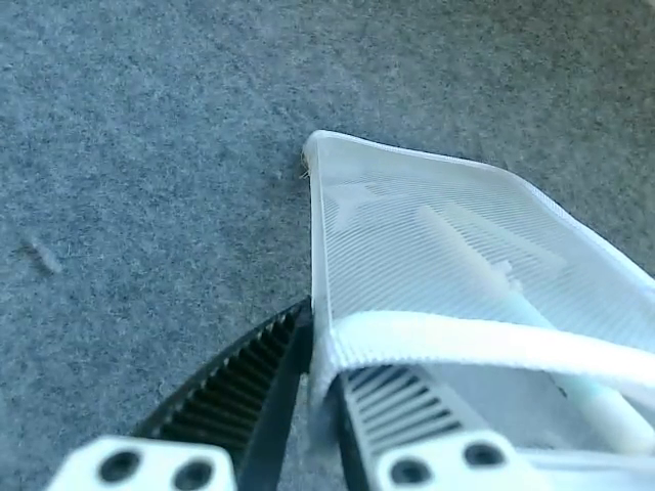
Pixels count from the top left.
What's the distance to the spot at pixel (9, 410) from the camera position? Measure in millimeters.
222 millimeters.
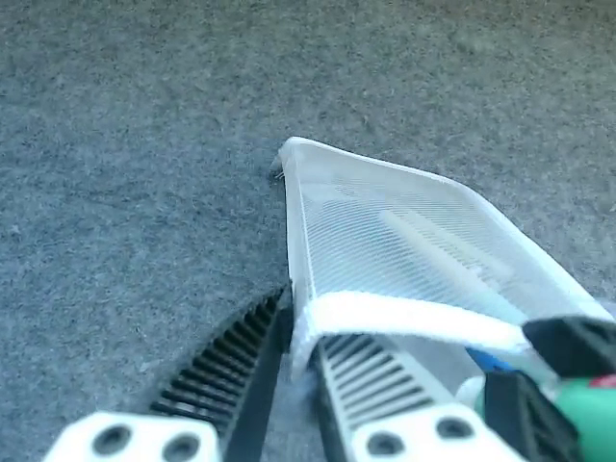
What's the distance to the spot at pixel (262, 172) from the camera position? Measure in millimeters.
302 millimeters.
